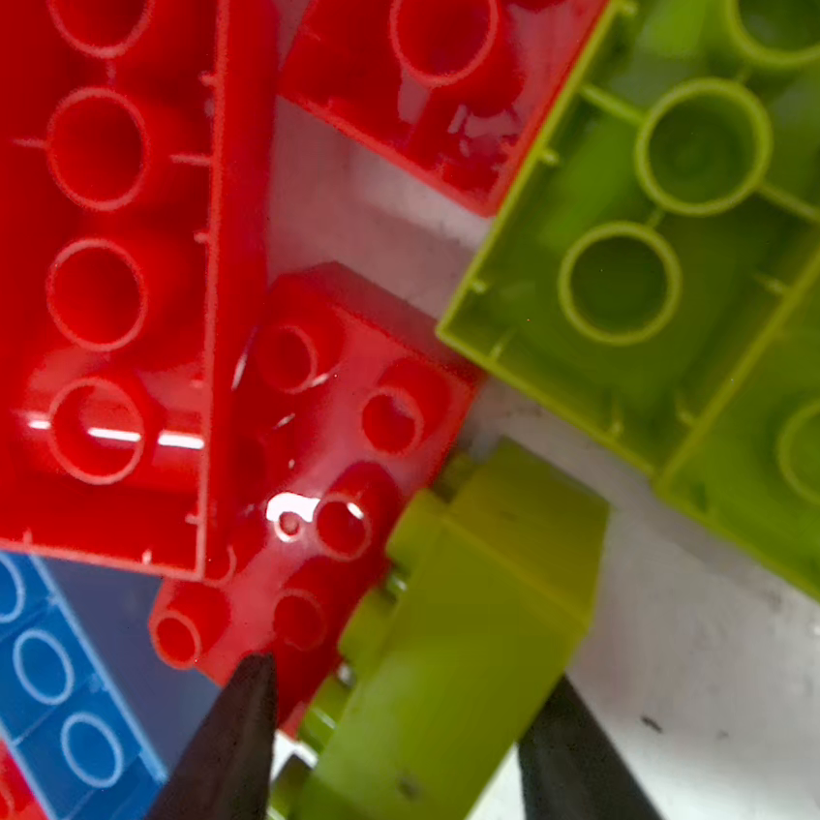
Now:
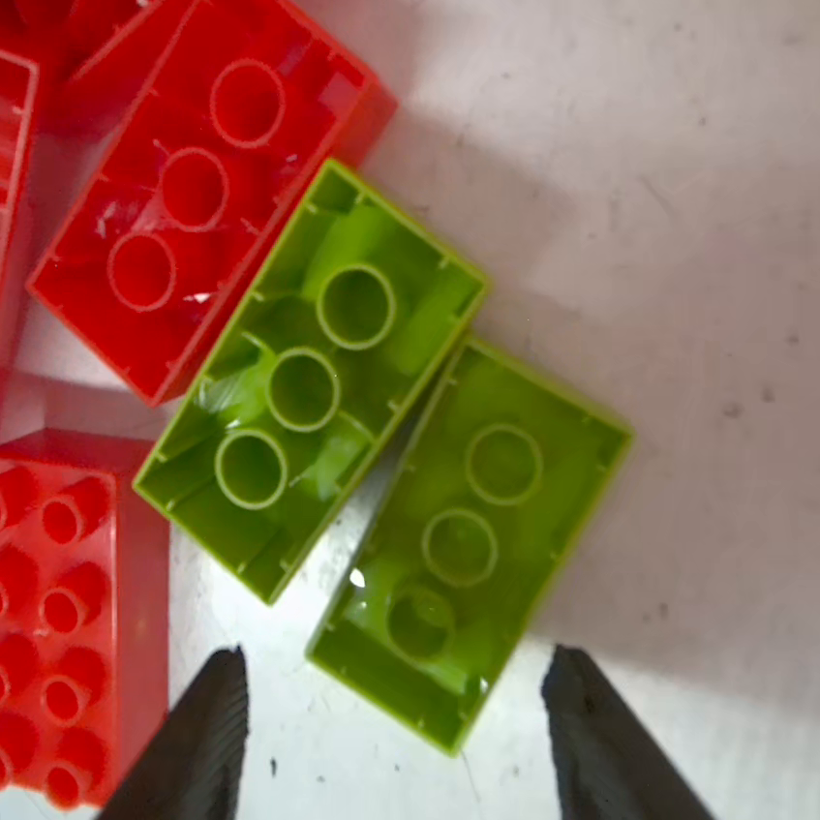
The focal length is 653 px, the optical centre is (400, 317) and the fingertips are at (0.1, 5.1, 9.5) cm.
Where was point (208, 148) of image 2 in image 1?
out of view
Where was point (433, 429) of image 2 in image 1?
out of view
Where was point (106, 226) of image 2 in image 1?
out of view
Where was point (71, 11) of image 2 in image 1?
out of view
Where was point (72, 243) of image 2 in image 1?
[331, 6]
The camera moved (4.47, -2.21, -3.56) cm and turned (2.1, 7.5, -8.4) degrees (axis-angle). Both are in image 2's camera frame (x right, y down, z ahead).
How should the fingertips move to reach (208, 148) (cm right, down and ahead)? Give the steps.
In image 1: out of view, so can't triangulate
Depth by eye: about 11.9 cm
Right of the camera: about -3.5 cm
Down from the camera: about -2.9 cm
Offset = (right, down, depth) - fingertips = (-3.5, -2.9, 11.9) - (0.1, 5.1, 9.5) = (-3.6, -8.0, 2.4) cm
Between the fingers? no
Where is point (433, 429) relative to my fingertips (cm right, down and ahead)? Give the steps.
In image 1: out of view, so can't triangulate
Depth by eye: about 11.9 cm
Right of the camera = (x - centre x) * depth / focal length = (433 - 400) * 11.9 / 653 = 0.6 cm
Down from the camera = (y - centre y) * depth / focal length = (429 - 317) * 11.9 / 653 = 2.0 cm
Offset = (right, down, depth) - fingertips = (0.6, 2.0, 11.9) - (0.1, 5.1, 9.5) = (0.5, -3.1, 2.4) cm
Between the fingers? no
